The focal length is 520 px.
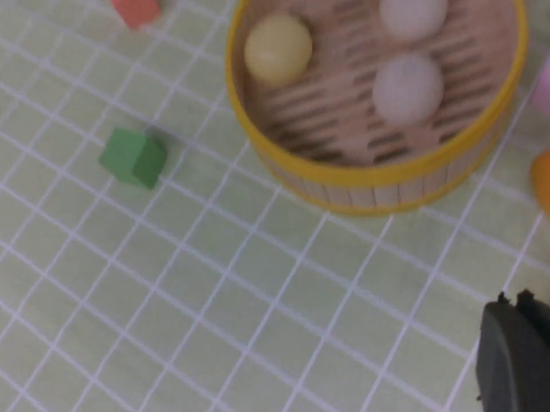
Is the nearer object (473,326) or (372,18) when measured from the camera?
(473,326)

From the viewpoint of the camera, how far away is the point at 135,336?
1.433 feet

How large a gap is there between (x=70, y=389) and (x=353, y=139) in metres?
0.305

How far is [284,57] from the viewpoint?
0.419m

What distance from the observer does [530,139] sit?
15.94 inches

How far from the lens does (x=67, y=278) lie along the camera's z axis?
0.477 metres

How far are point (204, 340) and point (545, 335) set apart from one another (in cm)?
35.4

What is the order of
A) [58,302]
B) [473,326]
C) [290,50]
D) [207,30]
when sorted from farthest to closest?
[207,30] > [58,302] > [290,50] > [473,326]

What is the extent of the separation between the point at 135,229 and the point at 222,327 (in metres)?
0.127

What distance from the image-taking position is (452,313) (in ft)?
1.230

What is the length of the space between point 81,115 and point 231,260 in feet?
0.779

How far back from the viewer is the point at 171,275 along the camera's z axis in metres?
0.450

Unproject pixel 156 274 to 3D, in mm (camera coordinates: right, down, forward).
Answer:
(-101, 59, 454)

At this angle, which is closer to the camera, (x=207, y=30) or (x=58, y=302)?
(x=58, y=302)

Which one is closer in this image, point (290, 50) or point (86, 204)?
point (290, 50)

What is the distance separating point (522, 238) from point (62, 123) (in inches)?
17.73

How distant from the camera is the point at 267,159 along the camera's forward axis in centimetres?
39.6

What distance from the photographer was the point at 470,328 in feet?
1.206

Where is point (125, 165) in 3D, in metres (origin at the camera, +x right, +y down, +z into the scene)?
(-0.126, -0.034, 0.453)

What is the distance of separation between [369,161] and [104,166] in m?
0.233

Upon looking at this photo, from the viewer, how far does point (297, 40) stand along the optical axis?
425 millimetres

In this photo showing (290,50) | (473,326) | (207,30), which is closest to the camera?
(473,326)

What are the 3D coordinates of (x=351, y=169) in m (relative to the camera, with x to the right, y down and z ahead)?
(0.054, -0.026, 0.363)
